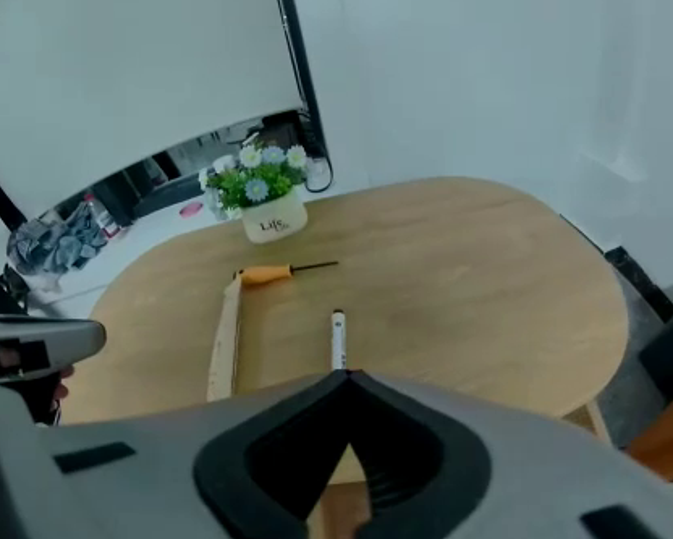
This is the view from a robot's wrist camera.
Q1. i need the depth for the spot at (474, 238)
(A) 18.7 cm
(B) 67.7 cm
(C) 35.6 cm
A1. C

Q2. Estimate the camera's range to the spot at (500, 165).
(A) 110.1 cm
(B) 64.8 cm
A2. B

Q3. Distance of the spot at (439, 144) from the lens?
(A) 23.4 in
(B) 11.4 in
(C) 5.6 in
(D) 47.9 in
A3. A

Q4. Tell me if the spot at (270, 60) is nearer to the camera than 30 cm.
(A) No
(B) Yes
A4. A

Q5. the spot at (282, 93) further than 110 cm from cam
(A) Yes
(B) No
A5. B

